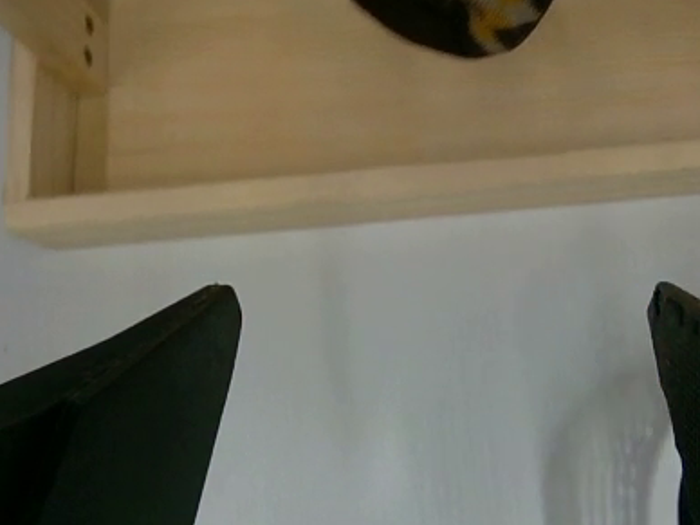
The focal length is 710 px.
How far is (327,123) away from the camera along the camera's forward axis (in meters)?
0.421

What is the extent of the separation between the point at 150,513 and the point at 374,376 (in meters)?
0.282

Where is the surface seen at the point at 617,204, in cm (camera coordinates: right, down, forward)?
(15.5, -3.3, 39.3)

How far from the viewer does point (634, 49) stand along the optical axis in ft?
1.334

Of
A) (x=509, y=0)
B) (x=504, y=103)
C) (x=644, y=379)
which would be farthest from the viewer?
(x=504, y=103)

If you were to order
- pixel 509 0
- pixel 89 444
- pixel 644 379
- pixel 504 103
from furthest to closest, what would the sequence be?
pixel 504 103
pixel 644 379
pixel 509 0
pixel 89 444

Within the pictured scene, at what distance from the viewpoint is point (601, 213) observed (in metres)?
0.393

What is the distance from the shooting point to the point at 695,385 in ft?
0.383

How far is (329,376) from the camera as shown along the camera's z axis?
39.5 centimetres

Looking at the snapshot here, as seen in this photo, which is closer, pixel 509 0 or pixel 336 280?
pixel 509 0

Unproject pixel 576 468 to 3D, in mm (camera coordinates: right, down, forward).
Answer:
(120, 109, 369)

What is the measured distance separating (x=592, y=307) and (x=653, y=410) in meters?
0.063

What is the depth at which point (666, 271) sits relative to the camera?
383mm

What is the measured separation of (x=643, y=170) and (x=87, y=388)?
0.316 metres

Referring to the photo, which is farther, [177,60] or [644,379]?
[177,60]

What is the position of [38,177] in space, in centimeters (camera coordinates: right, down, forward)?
(-16.5, -4.6, 39.4)

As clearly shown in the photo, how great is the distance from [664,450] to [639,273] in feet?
0.316

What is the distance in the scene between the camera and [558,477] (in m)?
0.370

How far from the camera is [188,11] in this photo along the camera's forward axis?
446 millimetres

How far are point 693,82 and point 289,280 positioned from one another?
0.268 meters

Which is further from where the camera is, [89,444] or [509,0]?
[509,0]

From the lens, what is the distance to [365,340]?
39.6 cm

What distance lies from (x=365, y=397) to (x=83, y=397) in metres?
0.304
